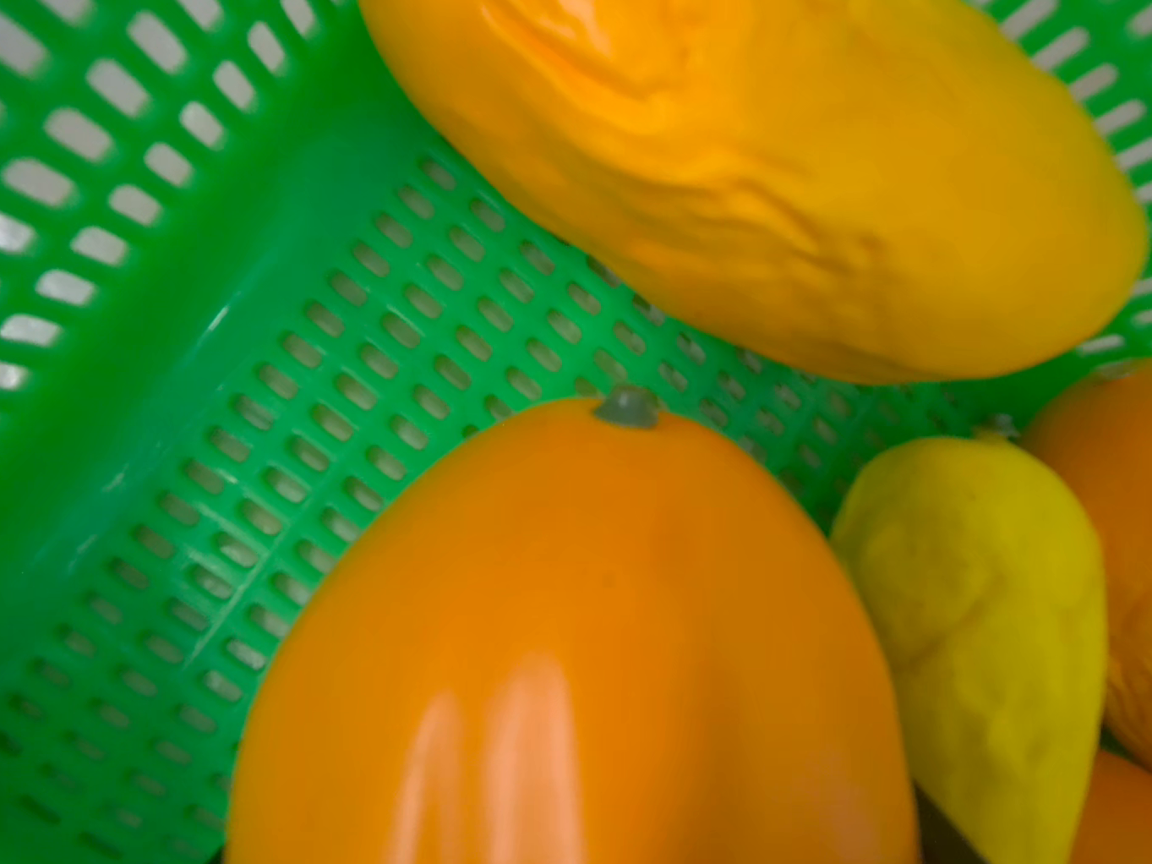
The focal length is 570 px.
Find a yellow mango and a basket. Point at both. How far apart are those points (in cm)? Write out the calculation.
Yellow mango: pixel (756, 113), depth ≈ 6.8 cm
Basket: pixel (182, 292), depth ≈ 10.8 cm
Gap in the image plane ≈ 10.0 cm
Depth gap = 10.8 − 6.8 = 4.0 cm
Straight-line distance = √(gap in the image plane² + depth gap²) = √(10.0² + 4.0²) = 10.8 cm
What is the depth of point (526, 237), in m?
0.123
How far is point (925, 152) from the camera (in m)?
0.071
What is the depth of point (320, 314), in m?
0.116
